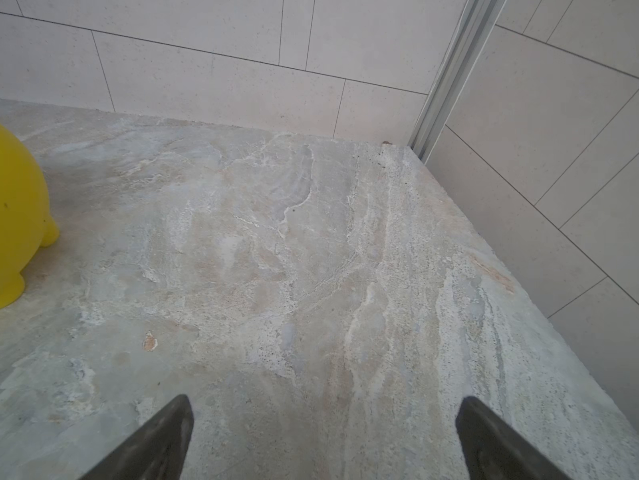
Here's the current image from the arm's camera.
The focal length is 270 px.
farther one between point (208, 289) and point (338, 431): point (208, 289)
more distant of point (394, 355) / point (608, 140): point (608, 140)
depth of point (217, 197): 28.1 centimeters
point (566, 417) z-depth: 19.1 centimeters
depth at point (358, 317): 21.4 centimeters
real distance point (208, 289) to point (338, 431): 12.9 centimeters
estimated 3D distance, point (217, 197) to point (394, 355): 21.7 centimeters
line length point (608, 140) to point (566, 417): 21.7 centimeters
